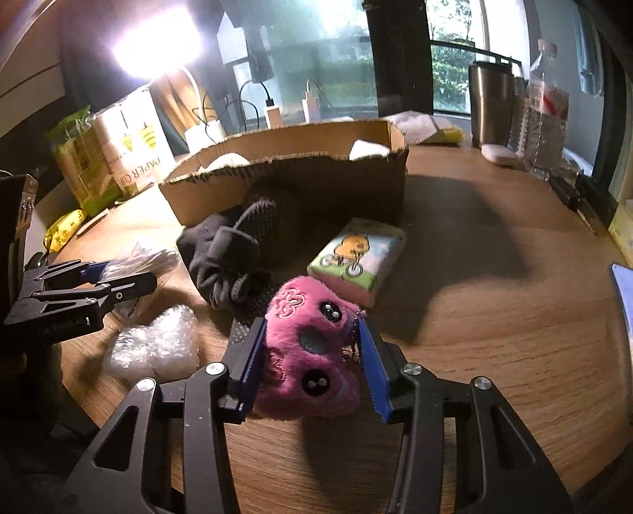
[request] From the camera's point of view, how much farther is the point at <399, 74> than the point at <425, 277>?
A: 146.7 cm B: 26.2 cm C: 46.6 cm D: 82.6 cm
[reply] B
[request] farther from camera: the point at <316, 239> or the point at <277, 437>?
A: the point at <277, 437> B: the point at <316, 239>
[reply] B
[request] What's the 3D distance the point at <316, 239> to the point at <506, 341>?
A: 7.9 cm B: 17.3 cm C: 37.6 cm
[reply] B
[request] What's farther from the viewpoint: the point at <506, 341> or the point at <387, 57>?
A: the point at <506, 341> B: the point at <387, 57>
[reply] B
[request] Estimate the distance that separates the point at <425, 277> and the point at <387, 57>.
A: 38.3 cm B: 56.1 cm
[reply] B
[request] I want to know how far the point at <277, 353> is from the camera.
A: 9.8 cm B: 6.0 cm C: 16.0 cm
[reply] A
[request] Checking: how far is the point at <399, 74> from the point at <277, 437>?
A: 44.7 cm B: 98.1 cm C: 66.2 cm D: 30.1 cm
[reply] C
